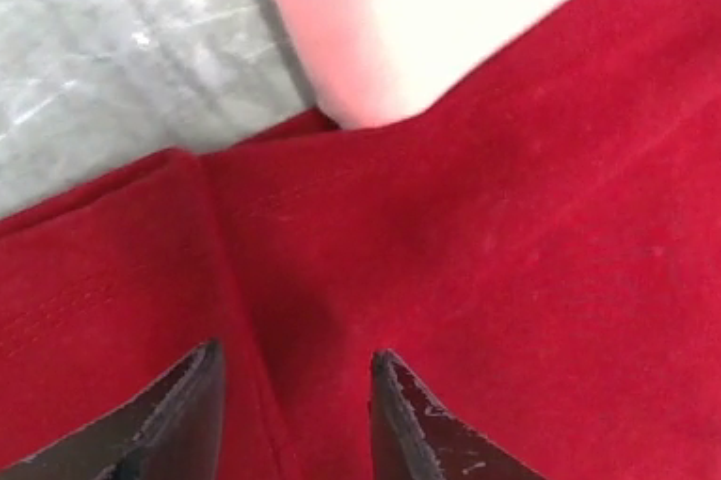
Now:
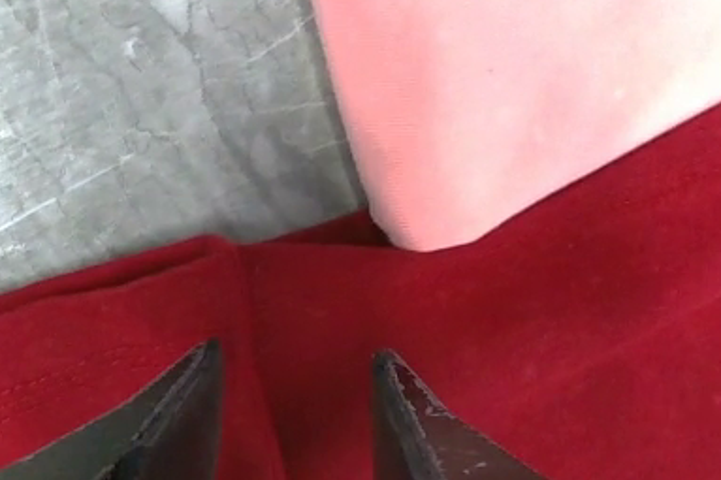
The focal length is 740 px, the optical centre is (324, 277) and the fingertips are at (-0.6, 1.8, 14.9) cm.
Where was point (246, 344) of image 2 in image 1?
[218, 255]
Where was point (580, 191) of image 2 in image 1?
[512, 57]
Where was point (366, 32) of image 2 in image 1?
out of view
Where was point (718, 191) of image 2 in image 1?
[634, 46]
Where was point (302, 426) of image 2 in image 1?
[283, 332]
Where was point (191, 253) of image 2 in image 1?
[150, 169]
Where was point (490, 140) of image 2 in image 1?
[420, 11]
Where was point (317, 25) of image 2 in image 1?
out of view
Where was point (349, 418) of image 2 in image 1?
[327, 318]
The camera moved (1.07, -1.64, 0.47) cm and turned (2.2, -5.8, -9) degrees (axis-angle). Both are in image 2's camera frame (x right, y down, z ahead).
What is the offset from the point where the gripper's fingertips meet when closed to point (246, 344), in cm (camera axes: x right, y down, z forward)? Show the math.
Match in image 1: (218, 255)
Lens distortion: small
Without the rotation = (218, 255) rotated by (-2.2, 5.8, 9) degrees = (296, 273)
Disparity in y = 273 − 344 = -71 px
Pixels from centre = 273 − 277 = -4 px
Depth = (focal length × move down − pixels from centre × move ahead) / disparity = (740 × (-1.64) − (-4) × 0.47) / (-71) = (-1213.6 − (-1.88)) / (-71) = -1211.72 / (-71) = 17.1 cm
Right of the camera = (x − centre x) × depth / focal length = (246 − 324) × 17.1 / 740 = -1.8 cm
Down from the camera = (y − centre y) × depth / focal length = (344 − 277) × 17.1 / 740 = 1.5 cm
Offset = (right, down, depth) − fingertips = (-1.8, 1.5, 17.1) − (-0.6, 1.8, 14.9) = (-1.2, -0.3, 2.2) cm
Would closing now pinch that exact spot? maybe
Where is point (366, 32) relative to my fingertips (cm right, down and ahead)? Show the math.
Match in image 1: out of view, so can't triangulate
Depth ≈ 13.3 cm
Right of the camera = (x − centre x) × depth / focal length = (366 − 324) × 13.3 / 740 = 0.8 cm
Down from the camera = (y − centre y) × depth / focal length = (32 − 277) × 13.3 / 740 = -4.4 cm
Offset = (right, down, depth) − fingertips = (0.8, -4.4, 13.3) − (-0.6, 1.8, 14.9) = (1.4, -6.2, -1.6) cm
Would closing now pinch that exact spot? no
